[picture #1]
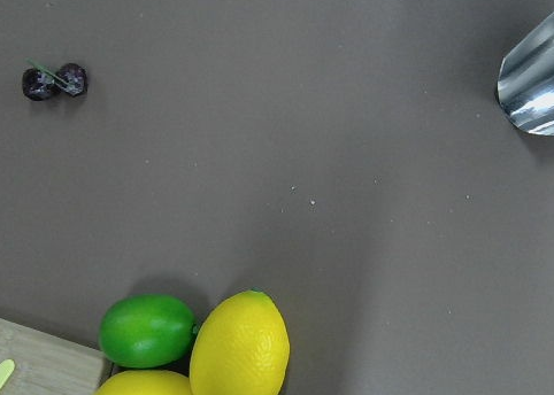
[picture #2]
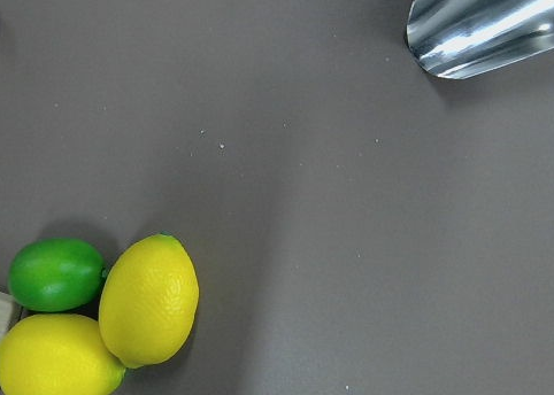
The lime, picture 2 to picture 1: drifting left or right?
Right

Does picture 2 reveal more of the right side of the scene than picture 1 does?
Yes

